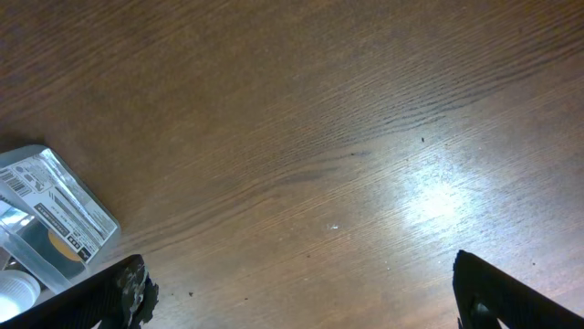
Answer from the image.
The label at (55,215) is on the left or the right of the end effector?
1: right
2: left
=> 2
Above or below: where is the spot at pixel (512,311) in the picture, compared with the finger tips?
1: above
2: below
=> 2
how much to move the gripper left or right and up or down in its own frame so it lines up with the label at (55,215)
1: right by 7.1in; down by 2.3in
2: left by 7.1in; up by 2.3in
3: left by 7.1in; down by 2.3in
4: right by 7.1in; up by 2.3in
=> 3
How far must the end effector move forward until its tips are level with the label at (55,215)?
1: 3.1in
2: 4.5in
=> 2
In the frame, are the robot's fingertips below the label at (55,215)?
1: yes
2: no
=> 1
